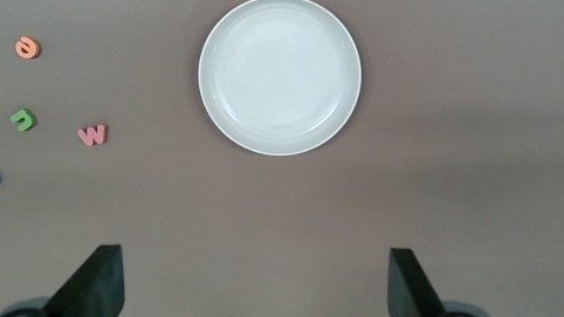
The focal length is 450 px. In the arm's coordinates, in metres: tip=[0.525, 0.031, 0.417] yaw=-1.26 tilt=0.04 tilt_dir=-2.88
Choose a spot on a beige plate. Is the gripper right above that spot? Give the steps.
Beige plate: pixel (281, 75)
Spot straight below the gripper: (278, 88)
Error right in the image ≈ 0.005 m
Error up in the image ≈ 0.017 m
Image right, in the arm's axes = (cos(yaw), sin(yaw)) = (cos(-1.26), sin(-1.26)) = (0.306, -0.952)
Image up, in the arm's axes = (-sin(yaw), cos(yaw)) = (0.952, 0.306)
Move = error right × image right + error up × image up = 0.005 × (0.306, -0.952) + 0.017 × (0.952, 0.306) = (0.018, 0.000) m
Target = tip + move = (0.525, 0.031) + (0.018, 0.000) = (0.543, 0.031) m
Distance to move = √(0.018² + 0.000²) = 0.018 m
Lined up (within 0.02 m)? 0.018 < 0.02, so yes
